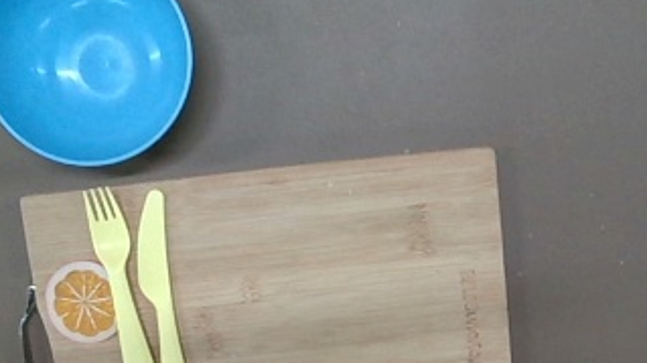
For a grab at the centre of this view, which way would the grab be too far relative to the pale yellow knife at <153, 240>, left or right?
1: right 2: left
1
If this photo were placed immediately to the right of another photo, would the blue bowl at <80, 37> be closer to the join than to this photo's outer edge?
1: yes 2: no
1
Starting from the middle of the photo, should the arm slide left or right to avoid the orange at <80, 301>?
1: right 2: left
1
